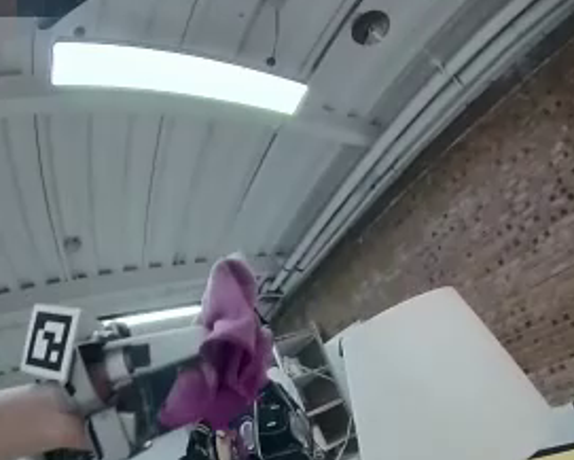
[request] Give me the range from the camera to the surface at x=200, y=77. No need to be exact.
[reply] about 153 cm
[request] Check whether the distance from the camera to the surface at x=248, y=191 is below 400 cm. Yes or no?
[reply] yes
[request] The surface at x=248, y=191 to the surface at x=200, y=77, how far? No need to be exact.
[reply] about 134 cm
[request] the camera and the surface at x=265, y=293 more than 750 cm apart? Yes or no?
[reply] no
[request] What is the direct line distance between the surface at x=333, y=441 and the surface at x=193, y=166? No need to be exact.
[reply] about 298 cm
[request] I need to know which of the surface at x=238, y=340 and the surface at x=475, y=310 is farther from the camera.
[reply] the surface at x=475, y=310
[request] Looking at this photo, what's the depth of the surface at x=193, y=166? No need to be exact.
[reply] about 245 cm
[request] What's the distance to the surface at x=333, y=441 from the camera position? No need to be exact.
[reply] about 294 cm
